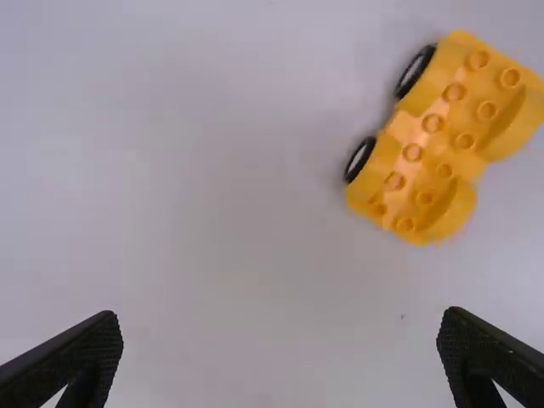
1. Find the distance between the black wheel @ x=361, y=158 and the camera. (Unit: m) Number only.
0.159
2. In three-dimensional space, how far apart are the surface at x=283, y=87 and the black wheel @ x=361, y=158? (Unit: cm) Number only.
5.7
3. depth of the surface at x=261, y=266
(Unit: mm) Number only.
204
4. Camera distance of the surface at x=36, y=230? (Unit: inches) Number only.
8.3
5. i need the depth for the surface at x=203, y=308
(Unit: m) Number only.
0.216
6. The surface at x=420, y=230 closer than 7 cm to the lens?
No.
